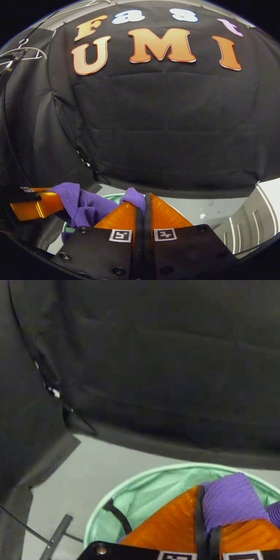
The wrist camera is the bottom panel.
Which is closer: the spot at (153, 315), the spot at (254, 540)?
The spot at (254, 540).
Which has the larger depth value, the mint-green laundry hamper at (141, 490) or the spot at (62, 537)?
The spot at (62, 537).
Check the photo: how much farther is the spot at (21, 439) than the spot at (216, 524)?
Roughly 65 cm.
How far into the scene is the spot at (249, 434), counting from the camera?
Roughly 79 cm.
